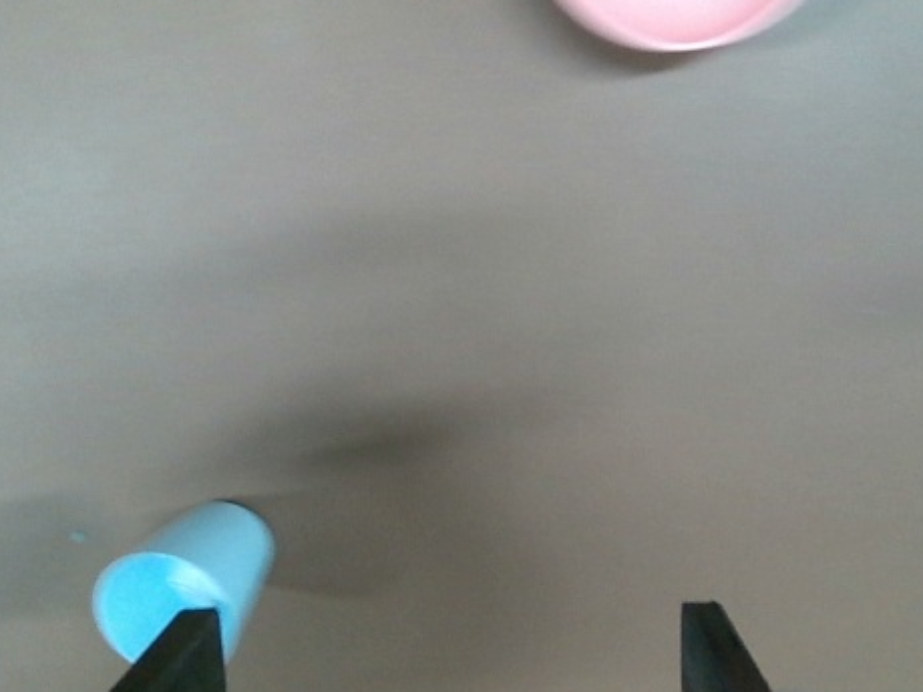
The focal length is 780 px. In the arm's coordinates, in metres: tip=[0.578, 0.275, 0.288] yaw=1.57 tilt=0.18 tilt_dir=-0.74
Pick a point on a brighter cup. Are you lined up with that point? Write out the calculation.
Brighter cup: pixel (210, 558)
Where the gripper would land: (544, 311)
Gap right in the image ~ -0.178 m
Gap up in the image ~ -0.123 m
Image right, in the arm's axes = (cos(yaw), sin(yaw)) = (cos(1.57), sin(1.57)) = (0.001, 1.000)
Image up, in the arm's axes = (-sin(yaw), cos(yaw)) = (-1.000, 0.001)
Move = gap right * image right + gap up * image up = -0.178 * (0.001, 1.000) + (-0.123) * (-1.000, 0.001) = (0.123, -0.178) m
New position = tip + move = (0.578, 0.275) + (0.123, -0.178) = (0.701, 0.097) m
Distance to move = sqrt(0.123**2 + (-0.178)**2) = 0.216 m
Lined up (within 0.02 m)? 0.216 >= 0.02, so no
